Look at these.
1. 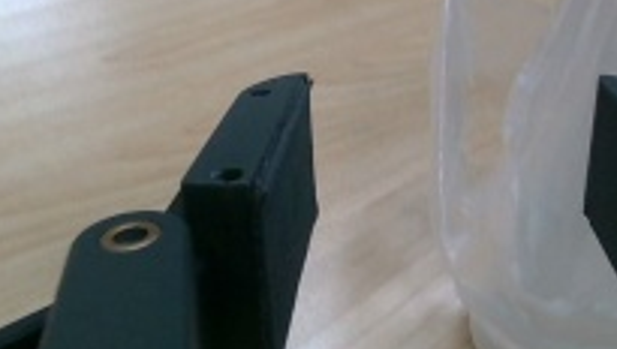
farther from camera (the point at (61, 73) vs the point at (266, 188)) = the point at (61, 73)
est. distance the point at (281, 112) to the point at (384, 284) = 16.1 cm
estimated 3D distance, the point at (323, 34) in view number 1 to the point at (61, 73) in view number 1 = 12.4 cm
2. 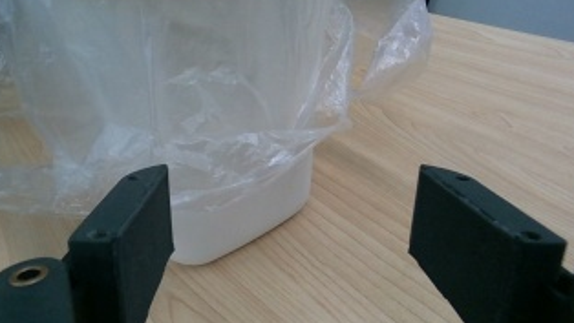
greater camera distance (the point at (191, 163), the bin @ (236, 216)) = the bin @ (236, 216)
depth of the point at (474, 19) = 177.7 cm
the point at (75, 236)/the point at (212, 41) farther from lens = the point at (212, 41)
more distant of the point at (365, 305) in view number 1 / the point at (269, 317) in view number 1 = the point at (365, 305) in view number 1
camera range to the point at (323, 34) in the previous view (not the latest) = 34.1 cm
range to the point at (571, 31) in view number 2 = 154.5 cm
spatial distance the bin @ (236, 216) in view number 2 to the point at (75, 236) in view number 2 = 15.0 cm
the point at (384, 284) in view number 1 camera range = 24.8 cm
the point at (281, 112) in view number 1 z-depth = 9.8 cm
